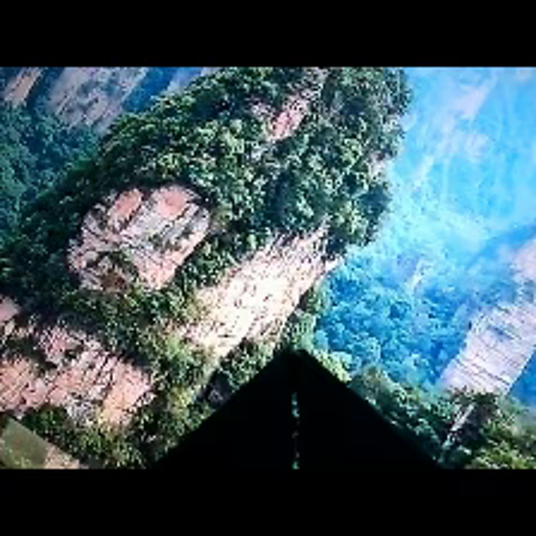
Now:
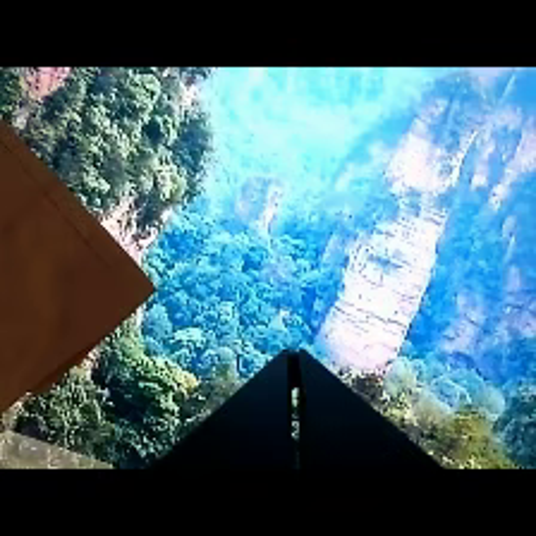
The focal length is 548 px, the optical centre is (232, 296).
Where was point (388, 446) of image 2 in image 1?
on the gripper
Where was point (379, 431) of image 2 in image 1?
on the gripper
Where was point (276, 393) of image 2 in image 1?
on the gripper
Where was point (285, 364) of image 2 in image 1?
on the gripper
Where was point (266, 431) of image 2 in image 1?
on the gripper
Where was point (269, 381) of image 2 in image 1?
on the gripper
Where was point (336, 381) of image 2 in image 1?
on the gripper
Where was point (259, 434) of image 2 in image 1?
on the gripper
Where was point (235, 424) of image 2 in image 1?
on the gripper
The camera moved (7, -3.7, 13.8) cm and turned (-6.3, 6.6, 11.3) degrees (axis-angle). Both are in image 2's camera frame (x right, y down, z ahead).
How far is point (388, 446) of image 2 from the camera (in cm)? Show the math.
In image 1: it moves with the camera, so can't triangulate
Estimated depth ≈ 10.6 cm
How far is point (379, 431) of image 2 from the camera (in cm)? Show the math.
In image 1: it moves with the camera, so can't triangulate
Estimated depth ≈ 11.3 cm
